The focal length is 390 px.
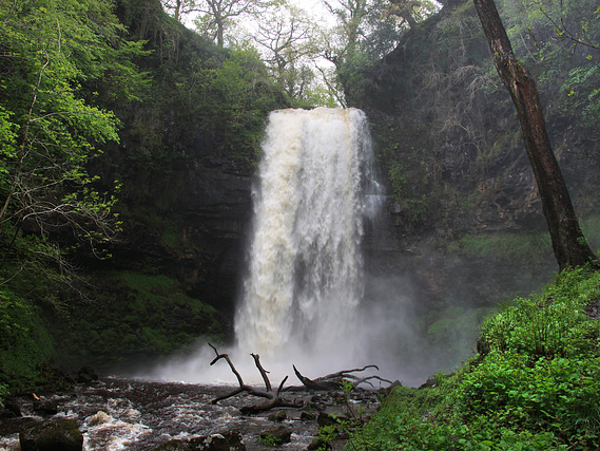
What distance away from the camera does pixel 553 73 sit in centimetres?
1465

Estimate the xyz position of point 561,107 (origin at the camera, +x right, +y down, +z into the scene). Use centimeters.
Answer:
(949, -429, 1430)

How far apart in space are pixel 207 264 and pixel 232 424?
10.2m

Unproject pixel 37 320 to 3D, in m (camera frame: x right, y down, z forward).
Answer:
(-8.01, 2.89, 12.02)

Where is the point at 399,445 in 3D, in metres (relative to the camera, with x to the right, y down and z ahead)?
(0.86, 1.91, 3.43)

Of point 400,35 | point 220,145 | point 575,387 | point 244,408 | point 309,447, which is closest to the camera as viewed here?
point 575,387

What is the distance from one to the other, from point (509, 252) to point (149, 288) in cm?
1410

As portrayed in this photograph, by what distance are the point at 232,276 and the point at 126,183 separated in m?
5.70

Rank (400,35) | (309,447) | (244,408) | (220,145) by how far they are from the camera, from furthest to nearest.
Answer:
(400,35) > (220,145) > (244,408) > (309,447)

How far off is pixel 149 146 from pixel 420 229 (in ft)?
38.5

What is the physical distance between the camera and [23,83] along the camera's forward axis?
9.13 meters

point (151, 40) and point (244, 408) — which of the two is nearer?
point (244, 408)

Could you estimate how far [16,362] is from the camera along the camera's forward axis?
9344 mm

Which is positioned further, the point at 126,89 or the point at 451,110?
the point at 451,110

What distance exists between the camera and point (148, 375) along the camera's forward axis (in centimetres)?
1275

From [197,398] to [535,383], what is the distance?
763 cm

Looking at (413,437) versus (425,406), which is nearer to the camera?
(413,437)

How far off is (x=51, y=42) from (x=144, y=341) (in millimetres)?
10112

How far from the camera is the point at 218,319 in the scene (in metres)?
16.6

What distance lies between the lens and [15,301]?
8.20m

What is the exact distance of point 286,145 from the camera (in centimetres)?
1708

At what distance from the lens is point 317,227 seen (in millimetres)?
15991

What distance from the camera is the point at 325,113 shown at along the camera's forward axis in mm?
18155
